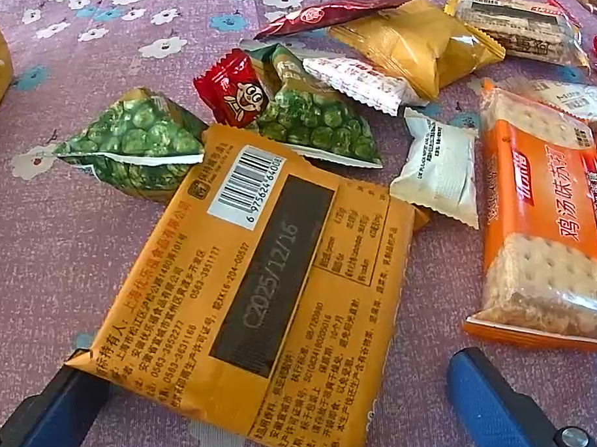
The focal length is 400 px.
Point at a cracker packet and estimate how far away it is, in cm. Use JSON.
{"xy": [255, 309], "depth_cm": 9.7}
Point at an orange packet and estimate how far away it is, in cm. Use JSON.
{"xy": [556, 268], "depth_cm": 10.8}
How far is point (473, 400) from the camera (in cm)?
8.9
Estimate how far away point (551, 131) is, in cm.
14.3
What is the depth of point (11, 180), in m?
0.153
